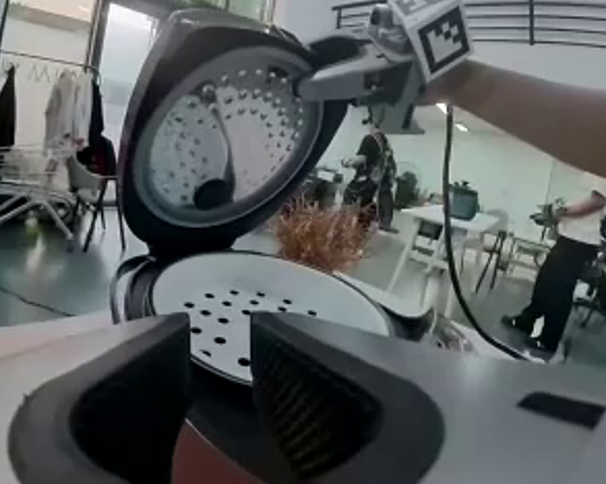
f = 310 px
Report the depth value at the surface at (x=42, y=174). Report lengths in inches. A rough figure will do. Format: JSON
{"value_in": 74}

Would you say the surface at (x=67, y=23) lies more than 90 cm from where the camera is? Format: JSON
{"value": true}

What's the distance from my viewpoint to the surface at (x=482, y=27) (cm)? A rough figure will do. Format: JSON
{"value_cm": 355}

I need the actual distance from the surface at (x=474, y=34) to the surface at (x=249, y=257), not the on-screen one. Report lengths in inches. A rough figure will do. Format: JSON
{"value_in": 194}

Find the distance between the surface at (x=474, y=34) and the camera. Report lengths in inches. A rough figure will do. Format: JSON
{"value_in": 143}

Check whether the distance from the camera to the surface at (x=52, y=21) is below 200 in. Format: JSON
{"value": true}

